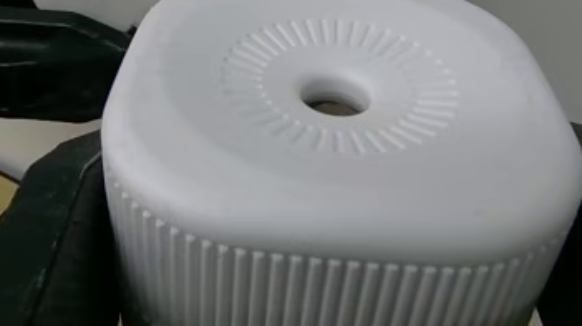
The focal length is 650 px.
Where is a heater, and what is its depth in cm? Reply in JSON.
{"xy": [339, 187], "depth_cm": 6.5}
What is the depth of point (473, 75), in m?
0.086
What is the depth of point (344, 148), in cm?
7.2
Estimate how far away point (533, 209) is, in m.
0.066
